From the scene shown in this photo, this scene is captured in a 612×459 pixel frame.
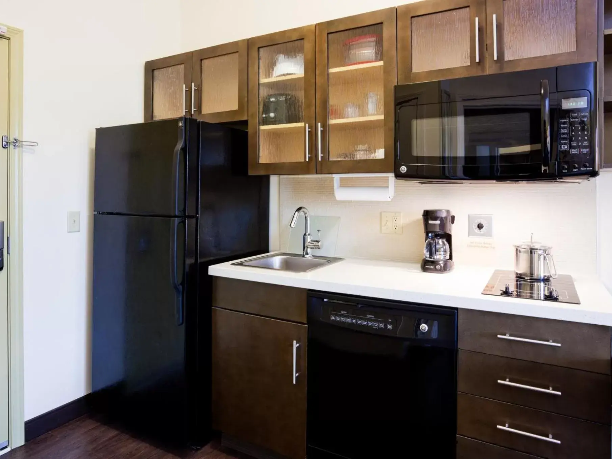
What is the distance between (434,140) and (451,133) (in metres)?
0.07

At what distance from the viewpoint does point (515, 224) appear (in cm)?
186

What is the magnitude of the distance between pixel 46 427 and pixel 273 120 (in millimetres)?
1959

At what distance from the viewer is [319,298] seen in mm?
1661

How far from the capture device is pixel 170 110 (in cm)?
245

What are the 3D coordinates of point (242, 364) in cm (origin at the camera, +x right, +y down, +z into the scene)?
(-29, 62, 186)

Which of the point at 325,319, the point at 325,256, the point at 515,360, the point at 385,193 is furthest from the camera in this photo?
the point at 325,256

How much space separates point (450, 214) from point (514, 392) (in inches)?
32.9

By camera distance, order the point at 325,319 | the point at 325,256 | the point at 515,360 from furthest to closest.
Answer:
the point at 325,256
the point at 325,319
the point at 515,360

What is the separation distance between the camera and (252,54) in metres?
2.09

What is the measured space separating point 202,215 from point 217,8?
5.07 ft

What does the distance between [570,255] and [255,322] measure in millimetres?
1406

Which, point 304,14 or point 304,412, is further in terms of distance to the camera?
point 304,14

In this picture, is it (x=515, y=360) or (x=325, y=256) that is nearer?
(x=515, y=360)

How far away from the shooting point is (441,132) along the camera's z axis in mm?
1624

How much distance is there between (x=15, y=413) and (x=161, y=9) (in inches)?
97.3

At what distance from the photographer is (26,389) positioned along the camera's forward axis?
6.43ft

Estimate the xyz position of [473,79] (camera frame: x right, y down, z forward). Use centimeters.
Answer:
(63, -57, 155)

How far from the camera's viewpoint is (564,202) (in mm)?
1775

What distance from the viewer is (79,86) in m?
2.15

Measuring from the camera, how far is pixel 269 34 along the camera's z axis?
6.63ft

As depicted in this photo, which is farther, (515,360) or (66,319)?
(66,319)

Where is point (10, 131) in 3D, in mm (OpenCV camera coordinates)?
(-1372, -455, 1848)
